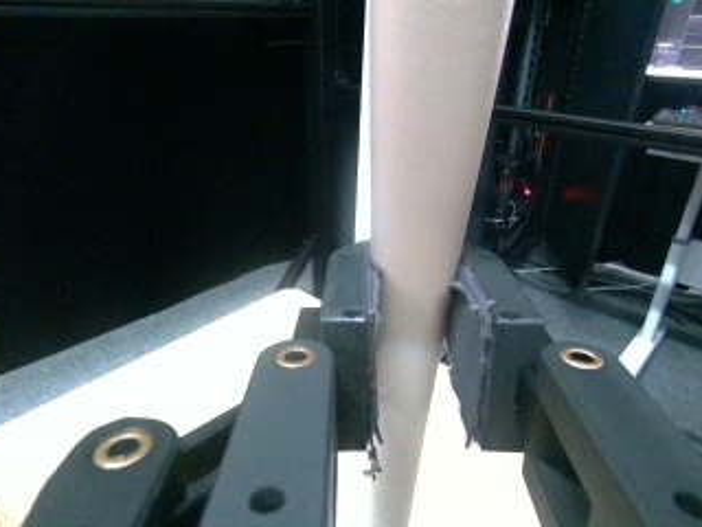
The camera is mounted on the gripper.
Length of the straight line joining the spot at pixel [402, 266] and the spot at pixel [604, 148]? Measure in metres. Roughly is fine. 1.58 m
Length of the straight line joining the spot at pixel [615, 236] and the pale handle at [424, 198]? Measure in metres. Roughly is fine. 1.96 m
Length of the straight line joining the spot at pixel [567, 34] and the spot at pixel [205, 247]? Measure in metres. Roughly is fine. 1.37 m
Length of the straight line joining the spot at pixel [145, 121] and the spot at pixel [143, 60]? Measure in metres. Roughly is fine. 0.14 m
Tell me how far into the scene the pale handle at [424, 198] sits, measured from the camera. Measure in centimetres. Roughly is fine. 8 cm
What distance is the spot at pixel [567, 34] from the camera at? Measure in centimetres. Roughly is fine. 156 cm
